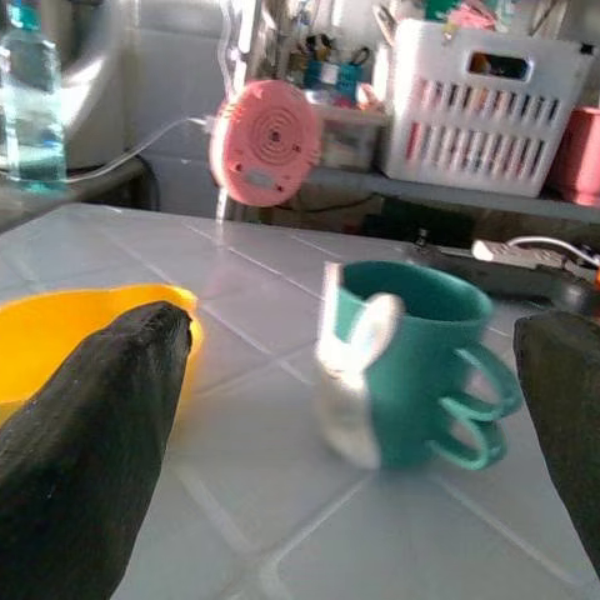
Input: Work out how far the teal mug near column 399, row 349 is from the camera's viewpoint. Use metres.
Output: 0.22 metres
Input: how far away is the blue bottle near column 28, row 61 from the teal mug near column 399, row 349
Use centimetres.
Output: 65 centimetres
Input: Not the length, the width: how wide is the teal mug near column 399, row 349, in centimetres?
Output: 9 centimetres
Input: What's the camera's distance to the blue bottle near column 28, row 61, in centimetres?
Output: 63 centimetres
